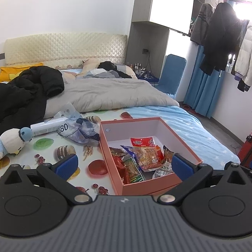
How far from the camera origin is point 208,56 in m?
1.201

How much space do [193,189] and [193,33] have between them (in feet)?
5.660

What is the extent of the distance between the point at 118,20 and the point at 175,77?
121.9 centimetres

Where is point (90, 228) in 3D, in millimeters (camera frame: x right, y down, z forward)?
(-13, 38, 43)

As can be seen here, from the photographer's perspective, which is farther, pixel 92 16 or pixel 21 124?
pixel 92 16

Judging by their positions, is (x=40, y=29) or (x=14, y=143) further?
(x=40, y=29)

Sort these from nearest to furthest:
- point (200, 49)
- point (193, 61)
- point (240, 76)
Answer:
point (240, 76)
point (200, 49)
point (193, 61)

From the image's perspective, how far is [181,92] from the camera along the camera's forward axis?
8.030ft

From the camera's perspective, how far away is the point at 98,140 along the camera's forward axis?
65.2 cm

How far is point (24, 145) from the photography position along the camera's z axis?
0.536m

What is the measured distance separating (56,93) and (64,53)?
121.5cm

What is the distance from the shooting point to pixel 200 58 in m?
2.048

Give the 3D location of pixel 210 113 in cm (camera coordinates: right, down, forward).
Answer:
(146.9, -21.1, 221.6)

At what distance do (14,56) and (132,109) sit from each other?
1782 millimetres

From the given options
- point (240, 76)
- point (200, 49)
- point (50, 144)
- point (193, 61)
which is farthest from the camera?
point (193, 61)

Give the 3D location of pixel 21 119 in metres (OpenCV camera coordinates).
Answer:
(-0.564, -0.033, 0.632)

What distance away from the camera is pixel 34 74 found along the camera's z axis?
0.831m

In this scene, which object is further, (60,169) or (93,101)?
(93,101)

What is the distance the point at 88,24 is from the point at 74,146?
73.22 inches

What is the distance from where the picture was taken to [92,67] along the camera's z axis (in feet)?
5.538

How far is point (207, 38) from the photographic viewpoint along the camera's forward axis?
3.530 feet

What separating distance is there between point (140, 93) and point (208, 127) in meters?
1.579

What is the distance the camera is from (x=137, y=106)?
1.028 metres
